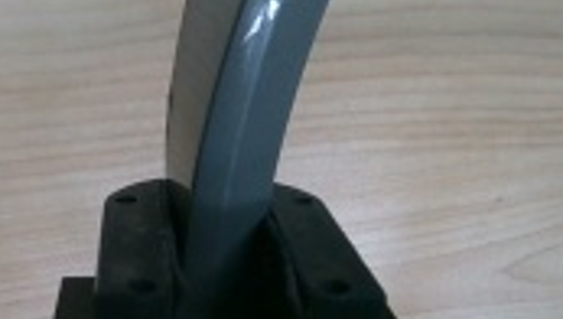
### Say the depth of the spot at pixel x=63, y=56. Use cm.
approximately 20.4 cm

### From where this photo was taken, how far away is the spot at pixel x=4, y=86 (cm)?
approximately 19.7 cm

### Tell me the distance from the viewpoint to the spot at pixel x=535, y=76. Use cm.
approximately 28.1 cm

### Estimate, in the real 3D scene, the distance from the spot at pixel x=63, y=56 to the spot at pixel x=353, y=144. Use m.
approximately 0.102 m

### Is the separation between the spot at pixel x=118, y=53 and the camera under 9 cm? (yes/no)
no

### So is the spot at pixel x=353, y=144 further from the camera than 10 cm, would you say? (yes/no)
yes

